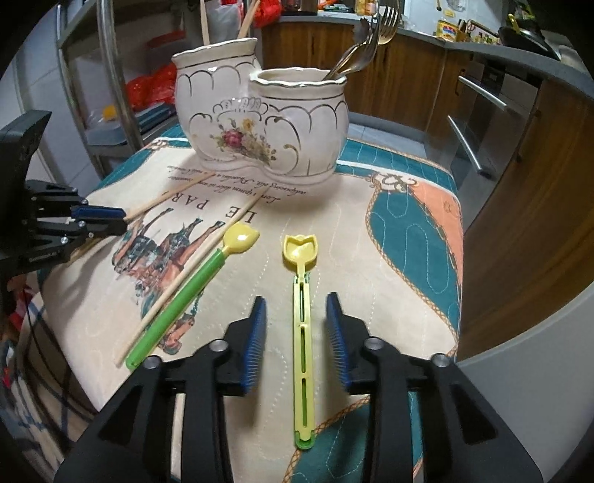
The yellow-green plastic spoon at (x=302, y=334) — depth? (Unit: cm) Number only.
12.7

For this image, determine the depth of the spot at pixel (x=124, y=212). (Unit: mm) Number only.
179

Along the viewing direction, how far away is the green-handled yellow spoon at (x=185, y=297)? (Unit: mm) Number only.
136

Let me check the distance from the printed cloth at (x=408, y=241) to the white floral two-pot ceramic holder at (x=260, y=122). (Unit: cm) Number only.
15.2

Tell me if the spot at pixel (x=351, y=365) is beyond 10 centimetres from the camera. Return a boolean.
False

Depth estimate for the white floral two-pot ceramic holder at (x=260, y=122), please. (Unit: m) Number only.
0.161

